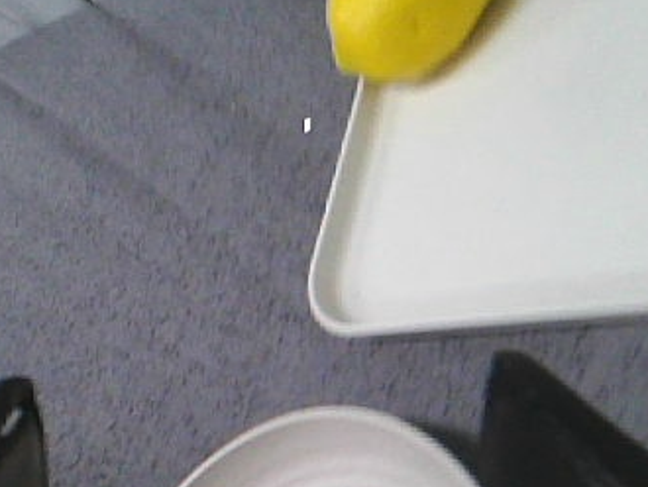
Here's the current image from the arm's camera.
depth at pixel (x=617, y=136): 35.1 cm
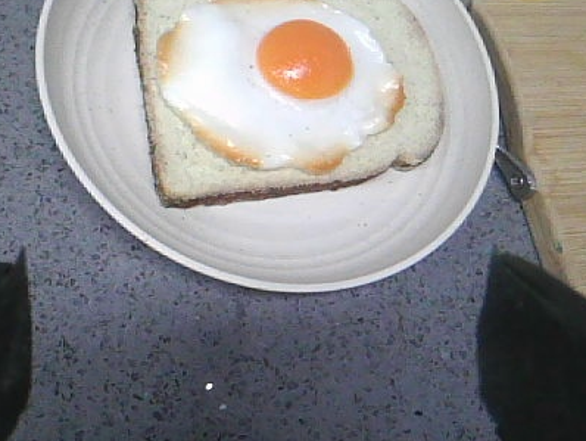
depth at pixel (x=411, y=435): 28.6 cm
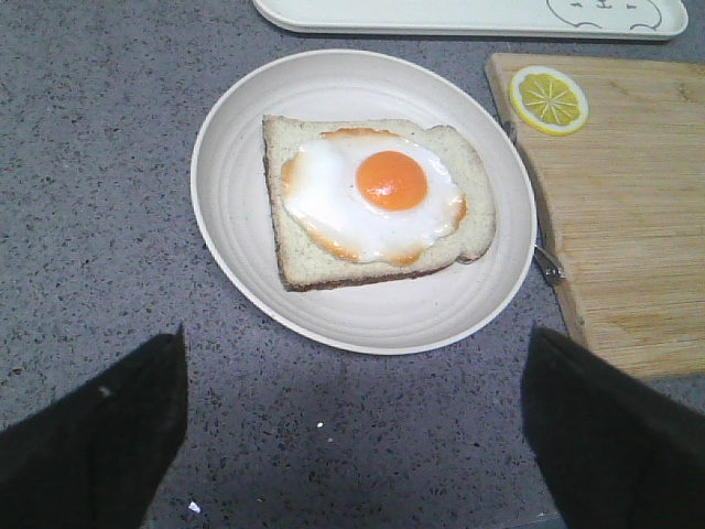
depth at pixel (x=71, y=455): 7.0 cm
